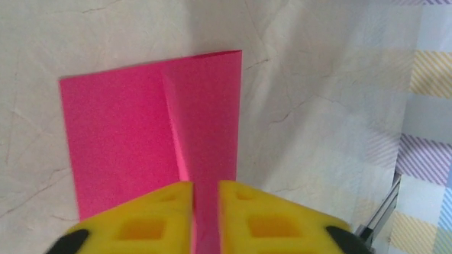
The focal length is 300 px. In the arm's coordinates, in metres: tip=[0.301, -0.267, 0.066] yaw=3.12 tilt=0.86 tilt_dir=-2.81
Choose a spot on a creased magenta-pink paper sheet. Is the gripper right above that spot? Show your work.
Creased magenta-pink paper sheet: pixel (152, 126)
Spot straight below the gripper: (124, 155)
Error right in the image ≈ 0.014 m
Error up in the image ≈ 0.009 m
Image right, in the arm's axes = (cos(yaw), sin(yaw)) = (cos(3.12), sin(3.12)) = (-1.000, 0.022)
Image up, in the arm's axes = (-sin(yaw), cos(yaw)) = (-0.022, -1.000)
Move = error right · image right + error up · image up = 0.014 · (-1.000, 0.022) + 0.009 · (-0.022, -1.000) = (-0.014, -0.009) m
Target = tip + move = (0.301, -0.267) + (-0.014, -0.009) = (0.287, -0.276) m
Length of the move = √((-0.014)² + (-0.009)²) = 0.017 m
Lined up (within 0.02 m)? 0.017 < 0.02, so yes
